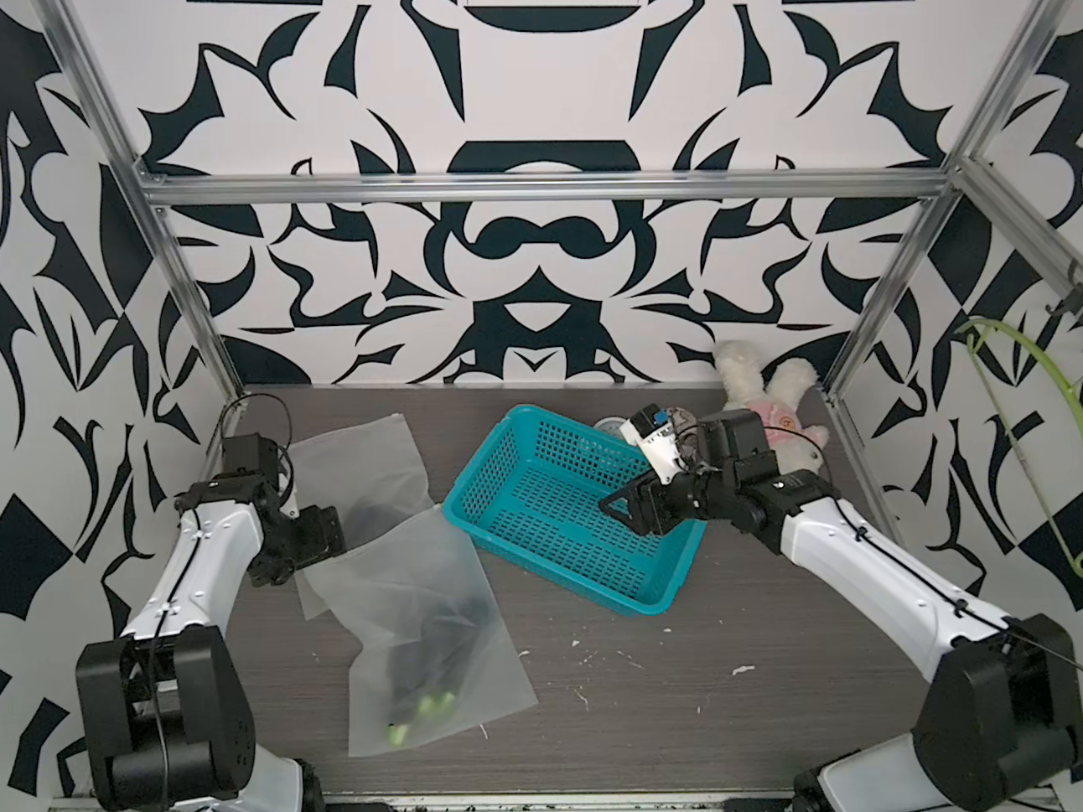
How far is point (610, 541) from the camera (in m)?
1.005
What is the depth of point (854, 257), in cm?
105.6
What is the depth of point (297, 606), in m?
0.926
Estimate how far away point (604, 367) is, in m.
1.232
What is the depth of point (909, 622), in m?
0.491
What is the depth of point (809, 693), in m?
0.863
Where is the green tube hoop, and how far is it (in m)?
(988, 324), 0.851 m
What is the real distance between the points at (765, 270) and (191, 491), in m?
0.942
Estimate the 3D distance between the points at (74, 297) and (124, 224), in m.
0.193
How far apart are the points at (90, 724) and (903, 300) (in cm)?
122.9
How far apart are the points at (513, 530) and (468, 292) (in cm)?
42.0
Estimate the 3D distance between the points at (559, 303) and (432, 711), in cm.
69.9
